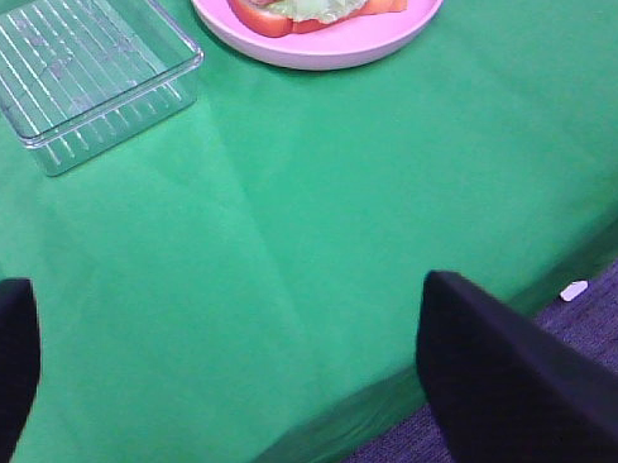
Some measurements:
distance camera to the plate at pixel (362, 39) (centimeters)	49
sideways alignment to the plate (centimeters)	right 11
